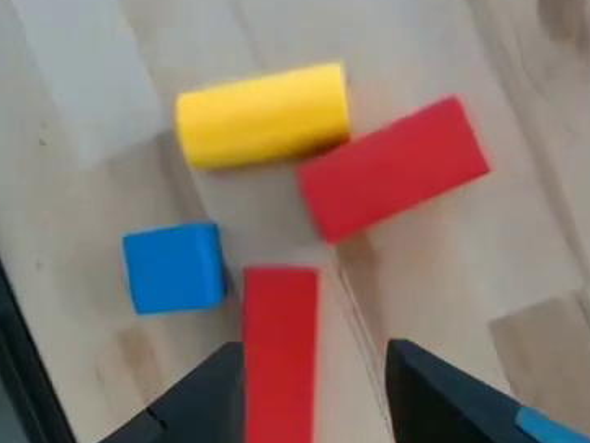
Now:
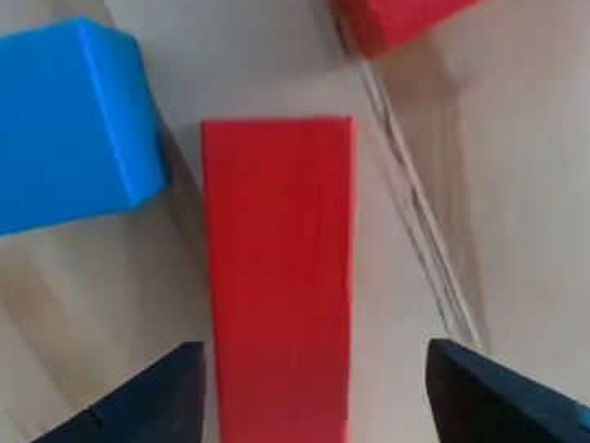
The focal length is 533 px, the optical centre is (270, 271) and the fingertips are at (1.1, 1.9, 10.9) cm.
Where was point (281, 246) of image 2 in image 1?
[279, 330]
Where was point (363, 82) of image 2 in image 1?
[328, 252]
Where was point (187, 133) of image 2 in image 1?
[238, 272]
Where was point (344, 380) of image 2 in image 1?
[311, 411]
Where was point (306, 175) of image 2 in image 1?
[293, 295]
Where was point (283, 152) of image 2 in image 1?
[283, 284]
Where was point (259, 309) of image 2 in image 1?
[266, 363]
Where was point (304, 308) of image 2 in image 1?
[289, 363]
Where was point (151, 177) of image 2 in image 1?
[217, 292]
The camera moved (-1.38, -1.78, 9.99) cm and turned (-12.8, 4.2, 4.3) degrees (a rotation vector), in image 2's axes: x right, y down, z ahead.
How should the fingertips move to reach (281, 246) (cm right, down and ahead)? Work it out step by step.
In image 1: (279, 330)
Lens distortion: small
With the camera's turn undone = (279, 330) rotated by (12.8, -4.2, -4.3) degrees = (240, 211)
Shift in x = 240 - 281 = -41 px
Pixels from centre = 240 - 270 = -30 px
Depth = (focal length · move right - pixels from centre · move ahead) / shift = (533 · (-1.38) - (-30) · 9.99) / (-41) = (-735.54 - (-299.7)) / (-41) = -435.84 / (-41) = 10.6 cm
Right of the camera = (x - centre x) · depth / focal length = (281 - 270) · 10.6 / 533 = 0.2 cm
Down from the camera = (y - centre y) · depth / focal length = (246 - 271) · 10.6 / 533 = -0.5 cm
From the fingertips = (right, down, depth) - fingertips = (0.2, -0.5, 10.6) - (1.1, 1.9, 10.9) = (-0.9, -2.4, -0.3) cm
Between the fingers? no
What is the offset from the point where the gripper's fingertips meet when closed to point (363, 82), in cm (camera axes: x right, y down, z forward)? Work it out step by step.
In image 1: (328, 252)
Lens distortion: small
With the camera's turn undone = (328, 252) rotated by (12.8, -4.2, -4.3) degrees = (284, 127)
Shift in x = 284 - 363 = -79 px
Pixels from centre = 284 - 270 = 14 px
Depth = (focal length · move right - pixels from centre · move ahead) / shift = (533 · (-1.38) - 14 · 9.99) / (-79) = (-735.54 - 139.86) / (-79) = -875.4 / (-79) = 11.1 cm
Right of the camera = (x - centre x) · depth / focal length = (363 - 270) · 11.1 / 533 = 1.9 cm
Down from the camera = (y - centre y) · depth / focal length = (82 - 271) · 11.1 / 533 = -3.9 cm
From the fingertips = (right, down, depth) - fingertips = (1.9, -3.9, 11.1) - (1.1, 1.9, 10.9) = (0.8, -5.8, 0.2) cm
Between the fingers? no
